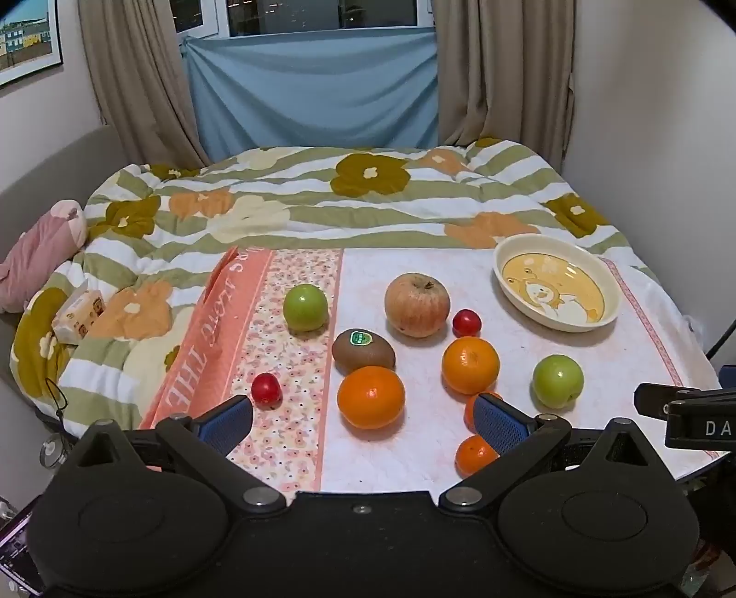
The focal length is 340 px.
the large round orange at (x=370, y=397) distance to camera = 29.0 centimetres
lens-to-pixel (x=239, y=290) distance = 46.0 centimetres
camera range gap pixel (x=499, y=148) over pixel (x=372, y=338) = 79.4 centimetres
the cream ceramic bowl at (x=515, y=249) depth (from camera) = 48.0 centimetres
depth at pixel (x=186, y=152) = 131.8 centimetres
